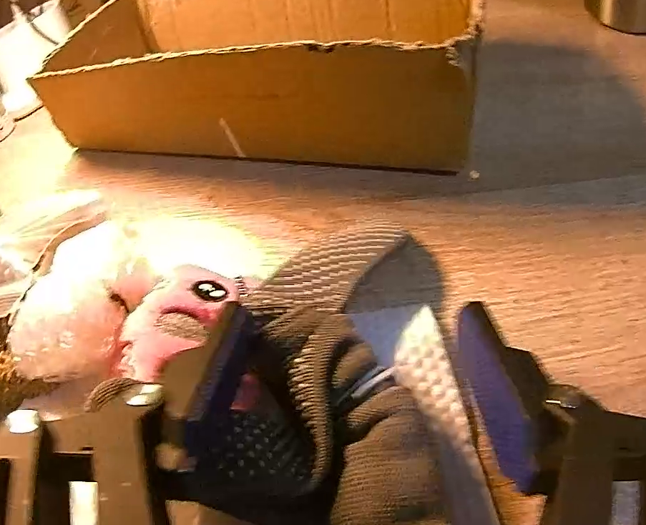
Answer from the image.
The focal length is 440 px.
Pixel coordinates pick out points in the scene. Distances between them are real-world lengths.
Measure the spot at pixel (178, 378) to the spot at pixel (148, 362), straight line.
3.2 centimetres
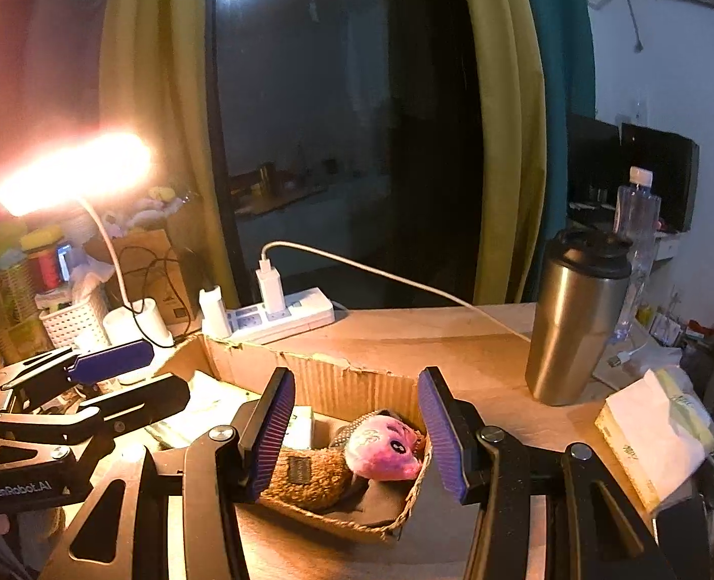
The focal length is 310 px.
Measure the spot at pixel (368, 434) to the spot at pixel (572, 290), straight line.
18.9 centimetres
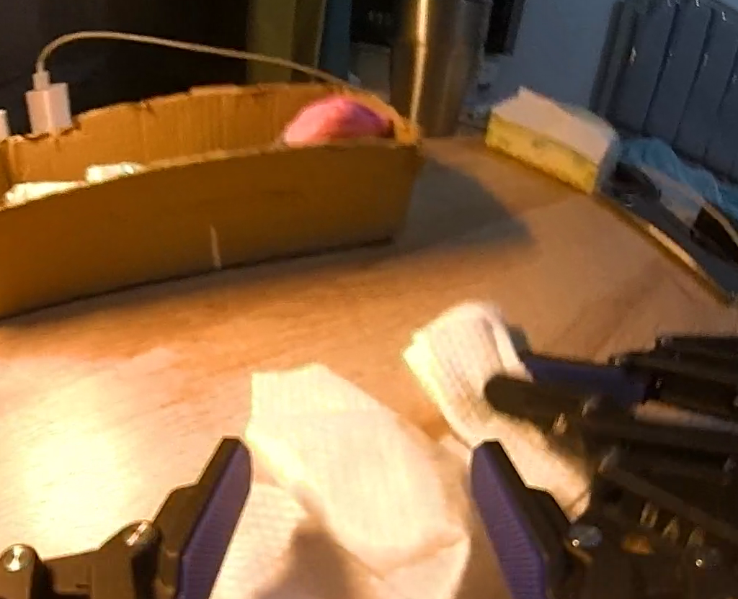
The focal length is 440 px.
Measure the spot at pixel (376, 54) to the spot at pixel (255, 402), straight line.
116.1 centimetres
